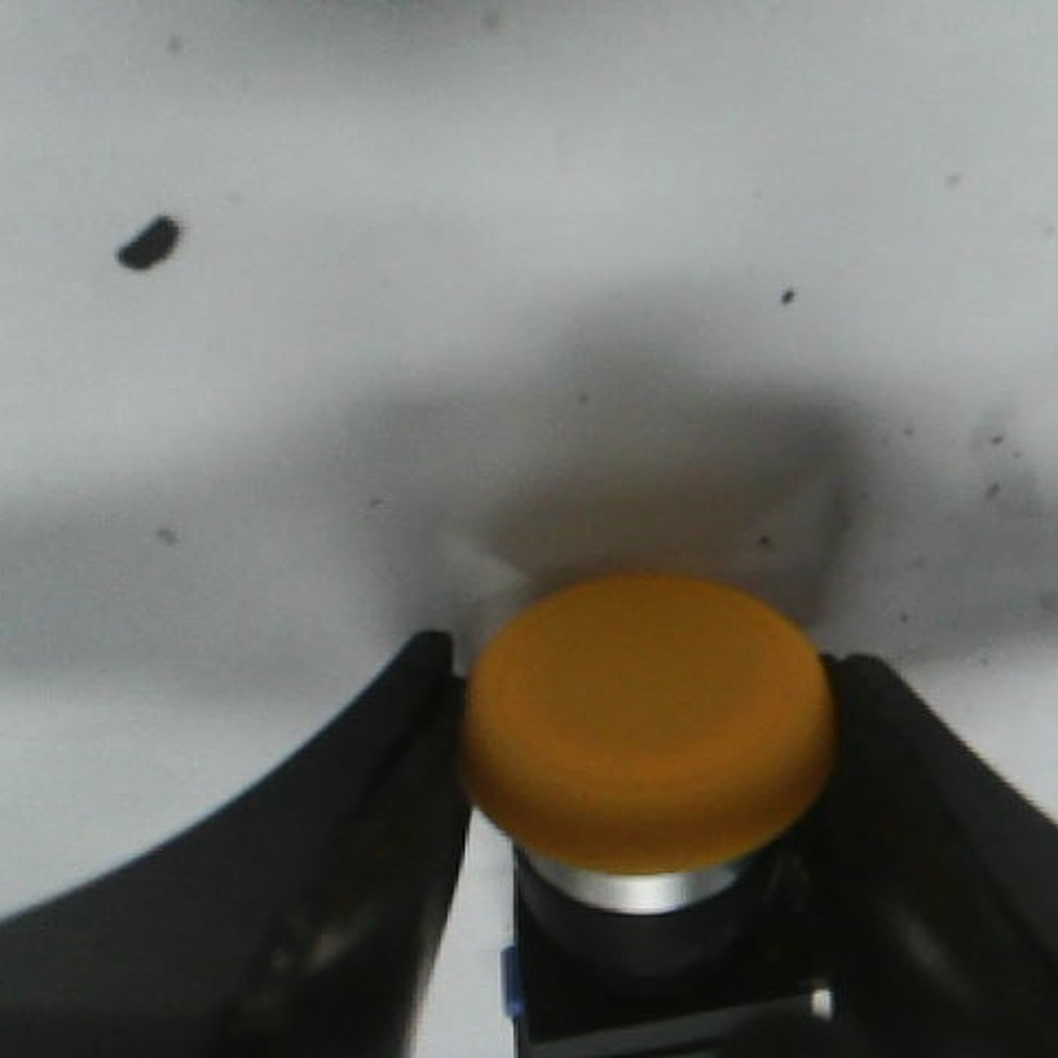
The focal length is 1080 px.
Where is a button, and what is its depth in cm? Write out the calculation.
Position in the image: (649, 732)
Endpoints: (463, 724), (834, 724)
Apparent span = 834 - 463 = 371 px
Physical span: about 3.6 cm
Depth = focal length * physical span / apparent span = 1080 * 3.6 / 371 = 10.5 cm
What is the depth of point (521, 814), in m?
0.10
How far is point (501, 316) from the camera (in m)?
0.11
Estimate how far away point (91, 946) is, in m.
0.06
